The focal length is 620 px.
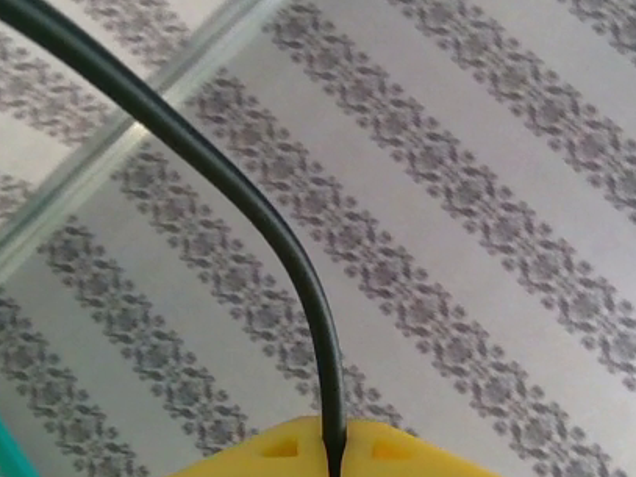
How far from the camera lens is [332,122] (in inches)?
29.32

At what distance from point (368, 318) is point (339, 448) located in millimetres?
636

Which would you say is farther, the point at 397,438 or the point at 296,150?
the point at 296,150

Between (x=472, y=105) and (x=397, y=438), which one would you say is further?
(x=472, y=105)

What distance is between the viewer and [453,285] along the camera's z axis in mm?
699

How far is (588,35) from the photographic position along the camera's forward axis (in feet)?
2.29

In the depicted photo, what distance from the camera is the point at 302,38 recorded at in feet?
2.50

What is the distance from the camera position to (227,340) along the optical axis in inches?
29.08

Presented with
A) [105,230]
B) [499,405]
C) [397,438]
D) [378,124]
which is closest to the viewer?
[397,438]

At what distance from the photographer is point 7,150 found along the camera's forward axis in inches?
26.84

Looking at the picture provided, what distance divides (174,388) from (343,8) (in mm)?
508

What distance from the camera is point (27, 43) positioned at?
590mm

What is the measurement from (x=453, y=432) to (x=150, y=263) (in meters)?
0.41

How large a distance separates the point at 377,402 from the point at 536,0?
505 millimetres

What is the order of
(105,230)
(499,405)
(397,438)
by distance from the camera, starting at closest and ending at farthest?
1. (397,438)
2. (499,405)
3. (105,230)

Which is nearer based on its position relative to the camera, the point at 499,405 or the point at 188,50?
the point at 499,405

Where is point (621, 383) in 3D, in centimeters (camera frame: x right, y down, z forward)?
(32.7, 15.7, 65.6)

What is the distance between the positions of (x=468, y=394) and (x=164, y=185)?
17.37 inches

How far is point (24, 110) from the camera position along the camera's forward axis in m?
0.65

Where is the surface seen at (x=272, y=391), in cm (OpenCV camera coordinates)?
(-5.3, 17.8, 72.2)

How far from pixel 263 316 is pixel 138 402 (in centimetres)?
18.6

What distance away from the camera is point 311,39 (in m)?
0.76

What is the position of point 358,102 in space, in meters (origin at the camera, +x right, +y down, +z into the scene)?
(0.049, -0.165, 0.741)
